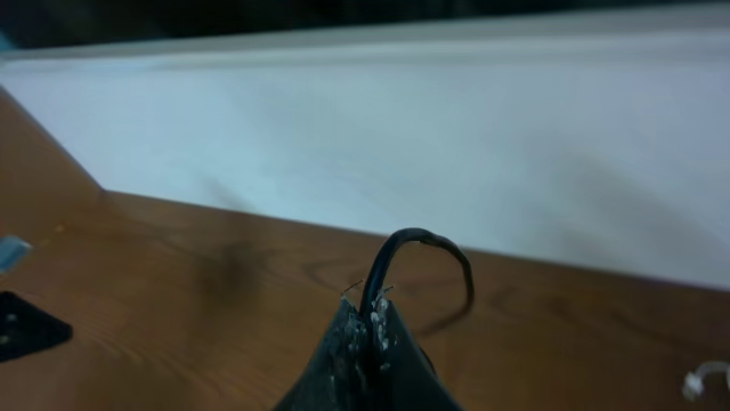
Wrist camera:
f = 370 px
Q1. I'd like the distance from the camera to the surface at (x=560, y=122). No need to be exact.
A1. Approx. 44cm

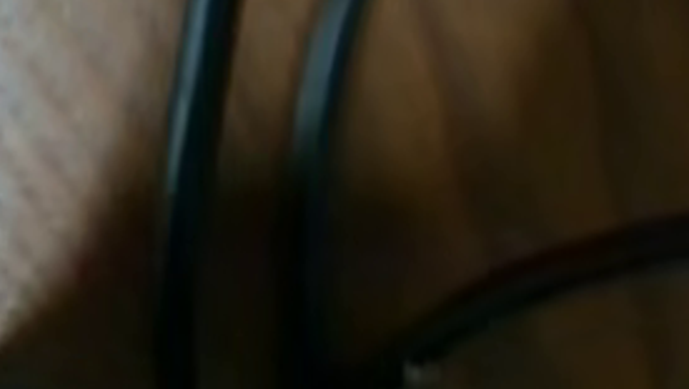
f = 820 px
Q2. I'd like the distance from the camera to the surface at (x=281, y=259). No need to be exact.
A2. Approx. 9cm

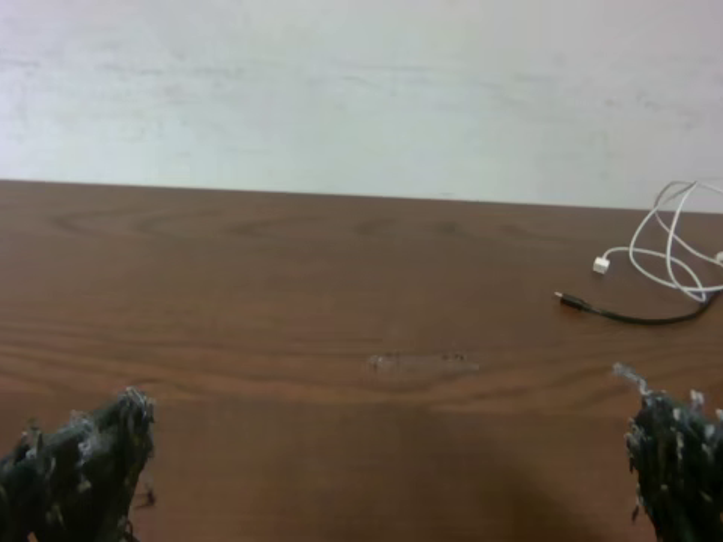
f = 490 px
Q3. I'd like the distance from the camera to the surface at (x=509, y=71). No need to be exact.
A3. Approx. 54cm

